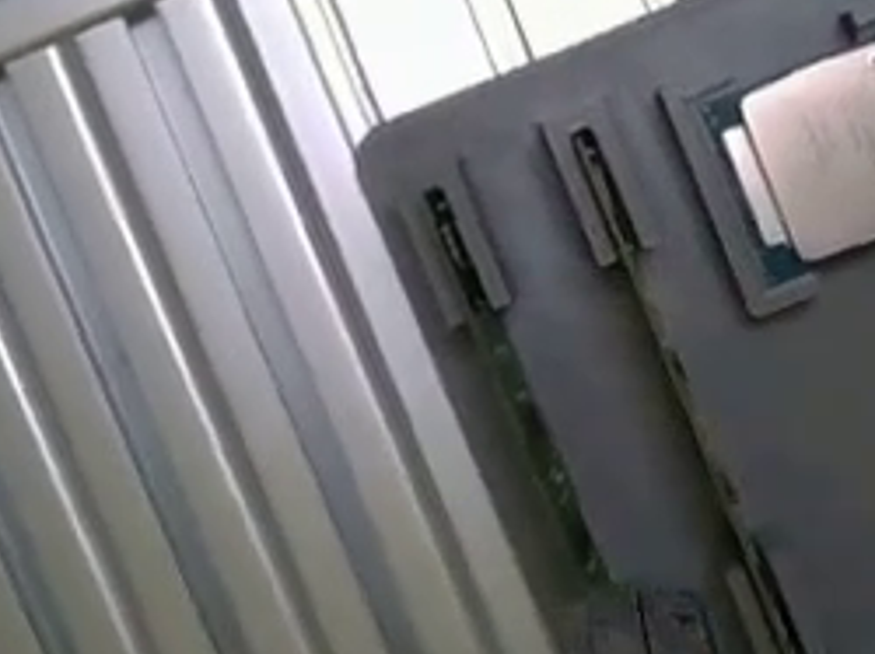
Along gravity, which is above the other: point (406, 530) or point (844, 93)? Point (844, 93).
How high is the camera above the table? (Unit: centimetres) 33.6 cm.
